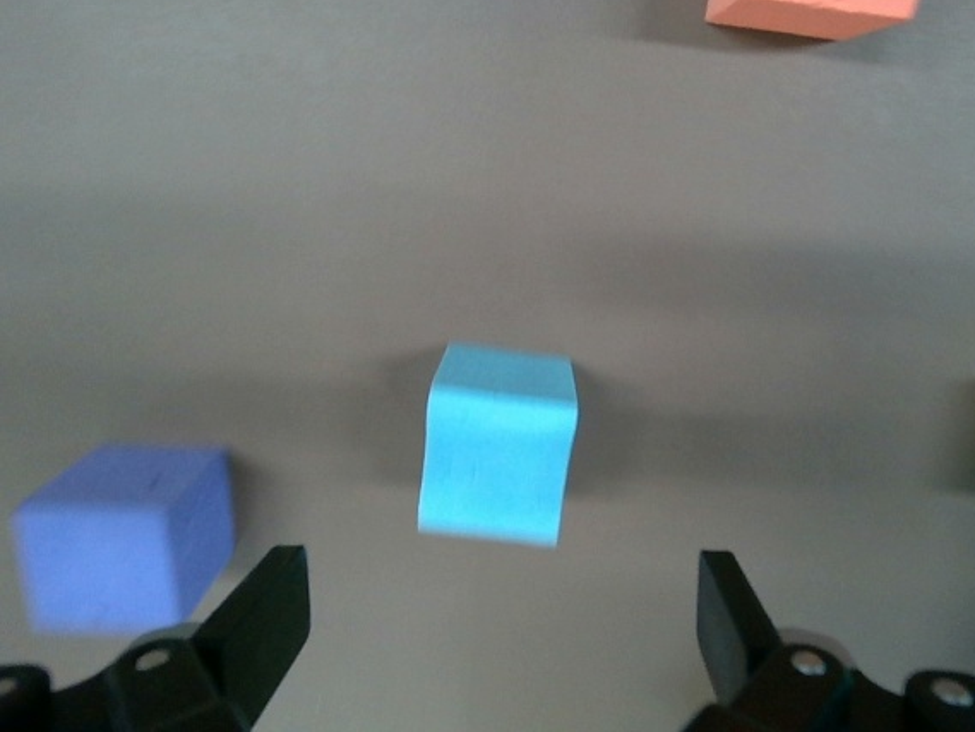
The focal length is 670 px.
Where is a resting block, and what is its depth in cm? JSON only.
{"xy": [501, 407], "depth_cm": 26.4}
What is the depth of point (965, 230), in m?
0.30
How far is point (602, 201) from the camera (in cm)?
29.9
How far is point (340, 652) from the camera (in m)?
0.36
